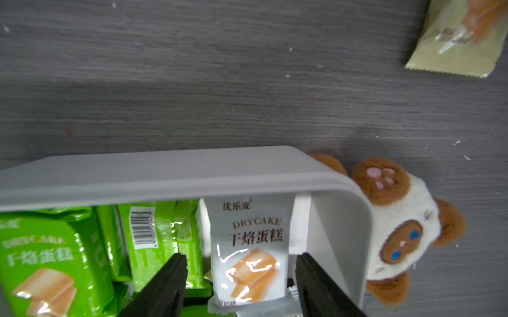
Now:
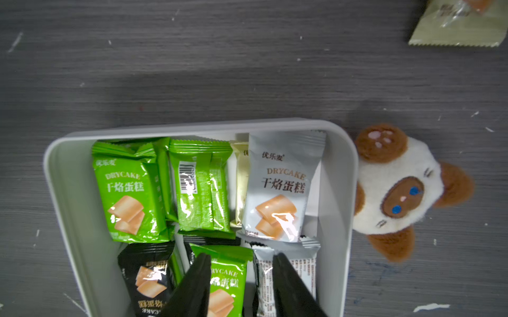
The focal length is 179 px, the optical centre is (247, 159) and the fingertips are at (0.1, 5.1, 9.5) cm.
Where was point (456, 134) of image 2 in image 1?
[439, 162]
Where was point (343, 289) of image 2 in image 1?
out of view
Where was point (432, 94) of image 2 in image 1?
[422, 122]
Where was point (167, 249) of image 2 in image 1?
out of view
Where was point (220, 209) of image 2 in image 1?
[190, 264]
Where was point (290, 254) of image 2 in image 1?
[279, 312]
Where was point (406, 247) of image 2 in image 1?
[402, 292]
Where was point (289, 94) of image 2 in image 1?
[276, 117]
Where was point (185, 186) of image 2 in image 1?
[140, 240]
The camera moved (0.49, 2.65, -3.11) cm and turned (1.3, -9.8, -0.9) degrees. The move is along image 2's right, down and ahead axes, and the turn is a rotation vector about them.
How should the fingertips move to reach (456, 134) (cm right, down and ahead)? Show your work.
Match in image 1: (439, 162)
Lens distortion: small
With the camera's turn undone = (439, 162) rotated by (-1.3, 9.8, 0.9) degrees = (521, 171)
Parallax in x = 521 - 456 = 65 px
Pixels from centre = 521 - 247 = 274 px
Depth = (focal length * move right - pixels from centre * move ahead) / parallax = (179 * 0.49 - 274 * (-3.11)) / 65 = (87.71 - (-852.14)) / 65 = 939.85 / 65 = 14.5 cm
Right of the camera = (x - centre x) * depth / focal length = (456 - 247) * 14.5 / 179 = 16.9 cm
Down from the camera = (y - centre y) * depth / focal length = (134 - 159) * 14.5 / 179 = -2.0 cm
Offset = (right, down, depth) - fingertips = (16.9, -2.0, 14.5) - (0.1, 5.1, 9.5) = (16.8, -7.1, 5.0) cm
Between the fingers? no
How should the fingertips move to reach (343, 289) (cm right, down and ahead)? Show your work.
Match in image 1: out of view, so can't triangulate
Depth ~ 12.1 cm
Right of the camera ~ 6.6 cm
Down from the camera ~ 8.3 cm
Offset = (right, down, depth) - fingertips = (6.6, 8.3, 12.1) - (0.1, 5.1, 9.5) = (6.5, 3.2, 2.6) cm
Between the fingers? no
